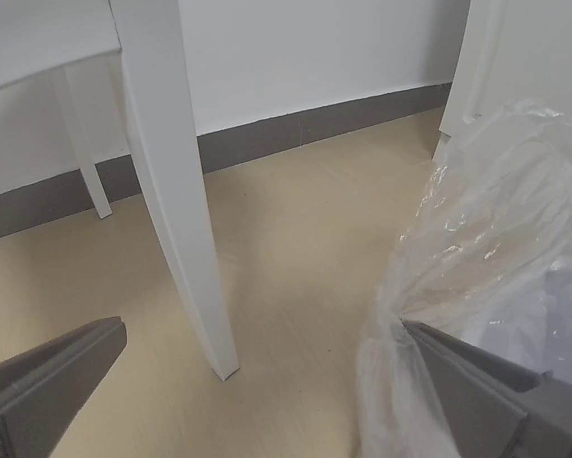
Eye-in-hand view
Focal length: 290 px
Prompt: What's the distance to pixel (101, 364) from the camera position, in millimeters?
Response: 80mm

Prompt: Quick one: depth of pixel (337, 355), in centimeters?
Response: 36cm

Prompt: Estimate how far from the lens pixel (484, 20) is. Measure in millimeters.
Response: 400mm

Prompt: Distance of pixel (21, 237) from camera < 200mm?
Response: no

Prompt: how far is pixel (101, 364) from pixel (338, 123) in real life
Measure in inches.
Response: 29in

